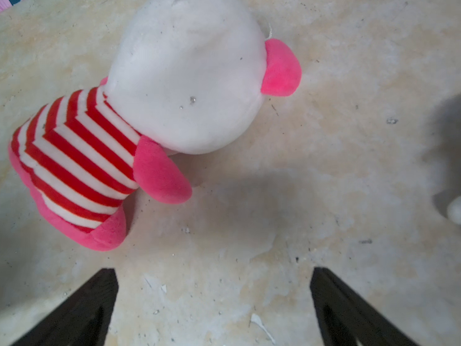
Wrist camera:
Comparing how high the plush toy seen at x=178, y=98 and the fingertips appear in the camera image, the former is higher.
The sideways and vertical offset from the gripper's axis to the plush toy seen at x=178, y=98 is 1.6 centimetres left and 6.6 centimetres up.
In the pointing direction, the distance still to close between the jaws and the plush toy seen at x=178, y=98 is 5.4 centimetres.
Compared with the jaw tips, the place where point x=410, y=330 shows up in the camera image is lower.
